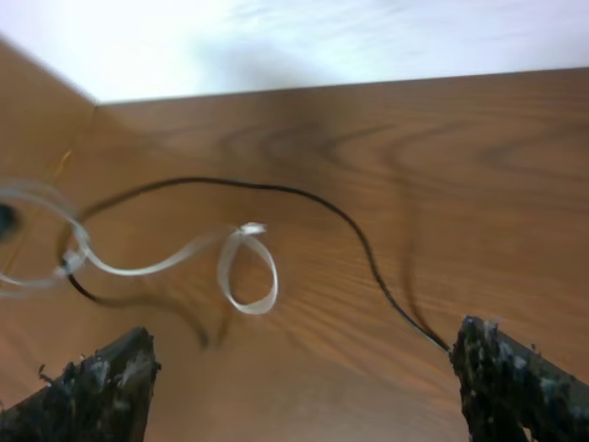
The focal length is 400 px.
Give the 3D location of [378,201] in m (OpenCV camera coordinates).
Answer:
(0.097, -0.022, 0.459)

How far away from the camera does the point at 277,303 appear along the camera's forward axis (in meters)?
0.475

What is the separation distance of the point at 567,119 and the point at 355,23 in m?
0.241

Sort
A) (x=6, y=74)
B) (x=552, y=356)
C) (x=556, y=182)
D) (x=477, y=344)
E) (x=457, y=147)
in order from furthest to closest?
1. (x=6, y=74)
2. (x=457, y=147)
3. (x=556, y=182)
4. (x=552, y=356)
5. (x=477, y=344)

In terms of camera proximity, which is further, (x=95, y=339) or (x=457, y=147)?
(x=95, y=339)

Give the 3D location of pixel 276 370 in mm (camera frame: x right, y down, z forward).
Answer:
(-19, 165, 441)

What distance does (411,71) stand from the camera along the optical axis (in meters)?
0.488

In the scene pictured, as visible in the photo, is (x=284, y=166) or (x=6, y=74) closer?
(x=284, y=166)

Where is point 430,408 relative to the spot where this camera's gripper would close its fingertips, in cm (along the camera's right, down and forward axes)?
(12.0, 13.1, 25.5)

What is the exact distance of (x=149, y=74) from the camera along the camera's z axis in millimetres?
738

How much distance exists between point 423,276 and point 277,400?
203 millimetres

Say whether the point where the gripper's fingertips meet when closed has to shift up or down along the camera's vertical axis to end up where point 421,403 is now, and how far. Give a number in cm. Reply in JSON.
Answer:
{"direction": "down", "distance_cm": 12.9}

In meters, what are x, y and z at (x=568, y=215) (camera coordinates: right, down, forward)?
(0.245, -0.005, 0.353)

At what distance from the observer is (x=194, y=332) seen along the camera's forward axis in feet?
1.723

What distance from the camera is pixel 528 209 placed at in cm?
37.2

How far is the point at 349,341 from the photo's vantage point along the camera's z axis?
1.350 feet

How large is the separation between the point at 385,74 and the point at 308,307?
0.309 m

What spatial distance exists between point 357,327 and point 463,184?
0.606 feet

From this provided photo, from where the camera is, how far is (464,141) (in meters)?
0.433

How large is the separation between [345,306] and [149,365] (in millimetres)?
351

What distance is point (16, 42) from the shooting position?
31.94 inches

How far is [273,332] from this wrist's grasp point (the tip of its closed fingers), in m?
0.381

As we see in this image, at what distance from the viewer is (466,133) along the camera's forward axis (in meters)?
0.435

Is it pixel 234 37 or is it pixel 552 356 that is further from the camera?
pixel 234 37

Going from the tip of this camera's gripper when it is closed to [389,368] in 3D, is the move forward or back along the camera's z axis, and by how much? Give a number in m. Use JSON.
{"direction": "forward", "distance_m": 0.286}

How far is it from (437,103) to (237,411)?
42.4 centimetres

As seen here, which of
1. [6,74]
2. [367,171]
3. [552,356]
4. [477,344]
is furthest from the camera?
[6,74]
